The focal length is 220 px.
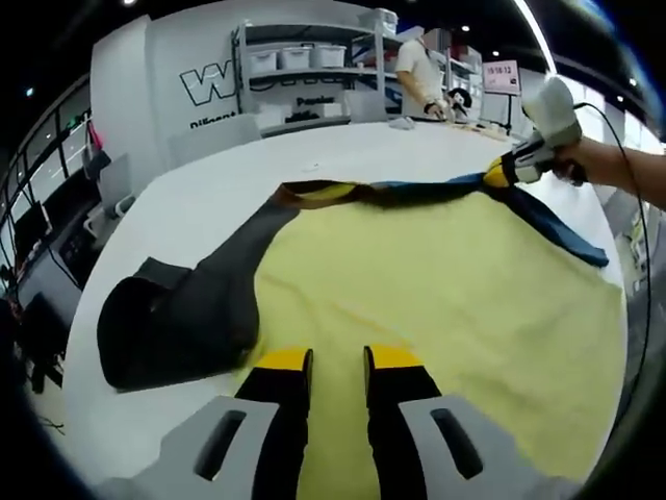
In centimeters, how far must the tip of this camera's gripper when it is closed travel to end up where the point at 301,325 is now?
2.3

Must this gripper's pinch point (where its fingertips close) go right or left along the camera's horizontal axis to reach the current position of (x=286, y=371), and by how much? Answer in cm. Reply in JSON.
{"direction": "left", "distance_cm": 2.0}

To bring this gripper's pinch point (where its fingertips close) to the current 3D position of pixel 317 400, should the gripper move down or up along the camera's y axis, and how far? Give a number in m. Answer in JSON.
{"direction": "down", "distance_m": 0.027}

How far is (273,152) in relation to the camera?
1.857 feet

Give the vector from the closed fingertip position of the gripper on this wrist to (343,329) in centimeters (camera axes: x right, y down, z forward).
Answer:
(0.6, -0.1, 0.6)

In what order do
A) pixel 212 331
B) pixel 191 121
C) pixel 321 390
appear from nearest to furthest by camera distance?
pixel 321 390
pixel 212 331
pixel 191 121

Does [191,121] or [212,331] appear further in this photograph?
[191,121]

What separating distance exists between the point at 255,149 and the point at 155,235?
1.637ft

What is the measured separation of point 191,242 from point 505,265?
34.0 cm

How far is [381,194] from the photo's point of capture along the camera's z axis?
26.4 cm

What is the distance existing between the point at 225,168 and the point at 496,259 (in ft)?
1.943

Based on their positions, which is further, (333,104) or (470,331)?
(333,104)

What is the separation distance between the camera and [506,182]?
225mm

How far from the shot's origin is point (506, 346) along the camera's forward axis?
10.4cm

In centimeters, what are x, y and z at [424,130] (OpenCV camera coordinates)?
(38.9, -53.4, 83.7)

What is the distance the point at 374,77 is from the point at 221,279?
3.240m

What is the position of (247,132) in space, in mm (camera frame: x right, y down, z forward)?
(-432, -555, 884)

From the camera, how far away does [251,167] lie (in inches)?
18.06

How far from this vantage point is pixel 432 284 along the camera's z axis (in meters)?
0.154

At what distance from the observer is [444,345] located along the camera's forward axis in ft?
0.376

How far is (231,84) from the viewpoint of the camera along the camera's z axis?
1.688 meters

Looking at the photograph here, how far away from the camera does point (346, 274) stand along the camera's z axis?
169 millimetres

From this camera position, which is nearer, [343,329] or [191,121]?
[343,329]

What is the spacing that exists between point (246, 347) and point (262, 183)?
0.305m

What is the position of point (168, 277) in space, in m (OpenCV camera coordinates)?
(-0.166, 0.027, 0.168)

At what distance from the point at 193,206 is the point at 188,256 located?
16.0 cm

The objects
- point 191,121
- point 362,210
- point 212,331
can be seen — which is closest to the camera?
point 212,331
